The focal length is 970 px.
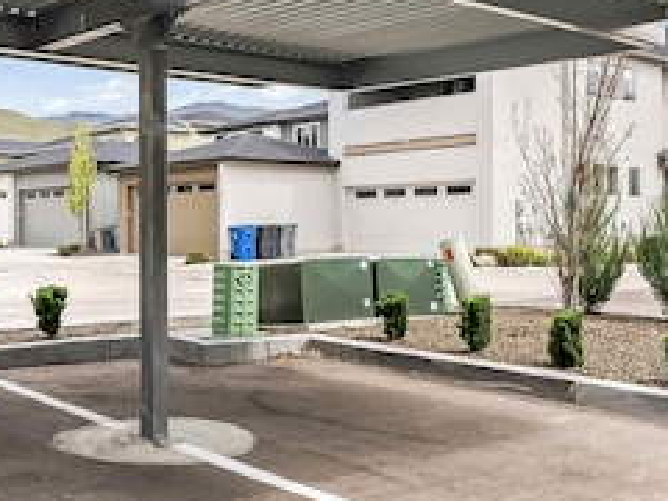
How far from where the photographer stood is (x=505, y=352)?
9.70m

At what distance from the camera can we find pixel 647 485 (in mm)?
5498

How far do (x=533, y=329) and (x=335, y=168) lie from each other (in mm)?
22009

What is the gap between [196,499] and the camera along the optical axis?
5250 mm

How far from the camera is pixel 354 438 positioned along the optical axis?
6706 millimetres

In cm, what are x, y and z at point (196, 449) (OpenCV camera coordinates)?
(-90, 130, 633)

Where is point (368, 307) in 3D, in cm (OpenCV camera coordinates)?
(44, 74, 1249)

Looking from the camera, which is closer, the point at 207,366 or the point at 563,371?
the point at 563,371

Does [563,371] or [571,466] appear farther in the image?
[563,371]

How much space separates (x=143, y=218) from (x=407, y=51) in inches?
130

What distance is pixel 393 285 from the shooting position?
41.7ft

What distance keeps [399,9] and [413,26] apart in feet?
1.78

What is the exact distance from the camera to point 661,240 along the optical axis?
12103 millimetres

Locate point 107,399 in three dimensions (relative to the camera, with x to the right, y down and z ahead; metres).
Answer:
(-1.91, 1.26, 8.15)

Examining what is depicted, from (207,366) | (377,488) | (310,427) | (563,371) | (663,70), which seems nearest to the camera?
(377,488)

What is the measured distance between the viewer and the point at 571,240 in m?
12.3

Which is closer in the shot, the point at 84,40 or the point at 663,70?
the point at 84,40

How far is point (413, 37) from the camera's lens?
8.09 metres

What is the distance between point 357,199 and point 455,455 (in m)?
26.5

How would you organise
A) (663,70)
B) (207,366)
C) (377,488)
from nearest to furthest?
(377,488)
(207,366)
(663,70)

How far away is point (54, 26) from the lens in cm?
727

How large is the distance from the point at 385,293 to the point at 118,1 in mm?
6800

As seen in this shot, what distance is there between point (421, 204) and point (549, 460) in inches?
967
